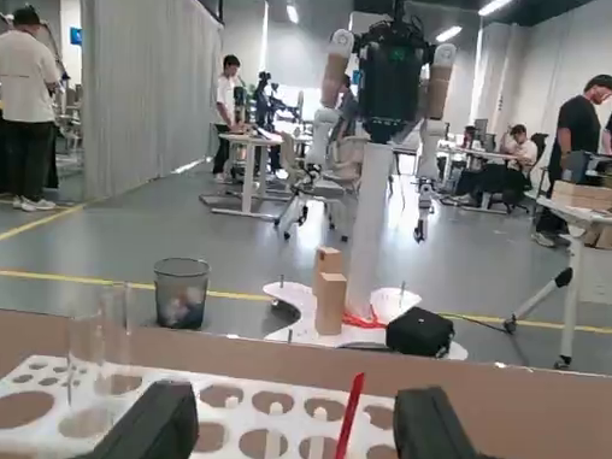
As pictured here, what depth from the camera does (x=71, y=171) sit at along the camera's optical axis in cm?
587.0

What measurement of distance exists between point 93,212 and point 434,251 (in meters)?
2.973

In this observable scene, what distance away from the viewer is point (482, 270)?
3578 millimetres

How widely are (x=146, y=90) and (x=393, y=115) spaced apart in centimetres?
434.2

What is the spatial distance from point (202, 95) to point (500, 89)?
4629 millimetres

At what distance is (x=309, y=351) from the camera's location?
50.1cm

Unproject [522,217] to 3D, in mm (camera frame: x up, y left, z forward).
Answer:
(165, -2972, 6257)

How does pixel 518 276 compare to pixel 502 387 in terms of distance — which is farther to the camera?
pixel 518 276

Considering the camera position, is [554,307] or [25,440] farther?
[554,307]

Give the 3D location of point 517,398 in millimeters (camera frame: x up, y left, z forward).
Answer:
(-169, -212, 448)

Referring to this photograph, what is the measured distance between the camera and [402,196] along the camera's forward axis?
268.89 inches

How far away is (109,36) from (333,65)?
11.248ft

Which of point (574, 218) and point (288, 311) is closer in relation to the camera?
point (574, 218)

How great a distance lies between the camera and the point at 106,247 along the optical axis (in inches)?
126.78

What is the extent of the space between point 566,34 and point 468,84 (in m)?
1.508

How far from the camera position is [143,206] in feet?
15.010

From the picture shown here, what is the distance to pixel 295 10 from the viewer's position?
6799 millimetres

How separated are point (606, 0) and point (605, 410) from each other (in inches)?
292.68

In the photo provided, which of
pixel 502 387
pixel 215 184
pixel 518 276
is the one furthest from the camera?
pixel 215 184

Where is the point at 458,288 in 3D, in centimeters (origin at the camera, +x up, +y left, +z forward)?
(-40.1, -103.5, 310.3)

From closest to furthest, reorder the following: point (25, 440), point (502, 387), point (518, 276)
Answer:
1. point (25, 440)
2. point (502, 387)
3. point (518, 276)

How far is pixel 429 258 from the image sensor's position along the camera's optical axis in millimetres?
3748

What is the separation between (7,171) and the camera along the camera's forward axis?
4225mm
